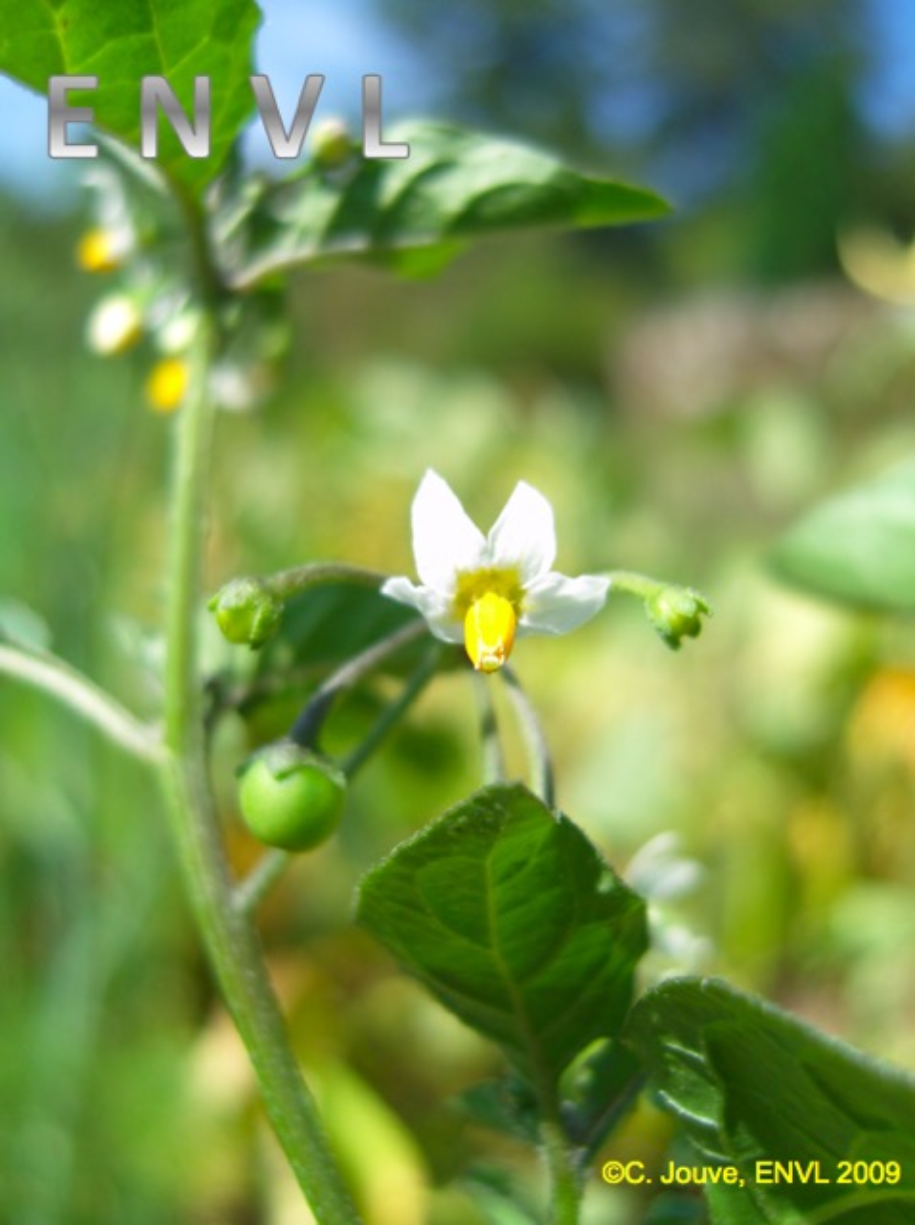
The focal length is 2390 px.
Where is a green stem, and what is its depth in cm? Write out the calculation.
Pixel: (351, 764)
Edges: (238, 908), (439, 651)
Span in pixels = sqrt((439 - 238)^2 + (908 - 651)^2) = 326 px
Actual span: about 1.7 cm
Distance = focal length * actual span / span in pixels = 2390 * 1.7 / 326 = 12.5 cm
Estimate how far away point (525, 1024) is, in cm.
12.3
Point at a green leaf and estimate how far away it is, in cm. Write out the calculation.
Pixel: (420, 205)
Edges: (221, 228), (653, 194)
Span in pixels = sqrt((653 - 221)^2 + (228 - 194)^2) = 433 px
Actual span: about 2.5 cm
Distance = focal length * actual span / span in pixels = 2390 * 2.5 / 433 = 13.8 cm
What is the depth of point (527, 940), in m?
0.12
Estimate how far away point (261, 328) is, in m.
0.15
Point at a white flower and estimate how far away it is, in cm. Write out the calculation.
Pixel: (490, 575)
Edges: (414, 536), (588, 619)
Span in pixels = sqrt((588 - 414)^2 + (619 - 536)^2) = 193 px
Actual span: about 1.0 cm
Distance = focal length * actual span / span in pixels = 2390 * 1.0 / 193 = 12.4 cm
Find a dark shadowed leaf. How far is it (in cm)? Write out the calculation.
Pixel: (513, 927)
Edges: (422, 831), (613, 1030)
Span in pixels = sqrt((613 - 422)^2 + (1030 - 831)^2) = 276 px
Actual span: about 1.4 cm
Distance = focal length * actual span / span in pixels = 2390 * 1.4 / 276 = 12.1 cm
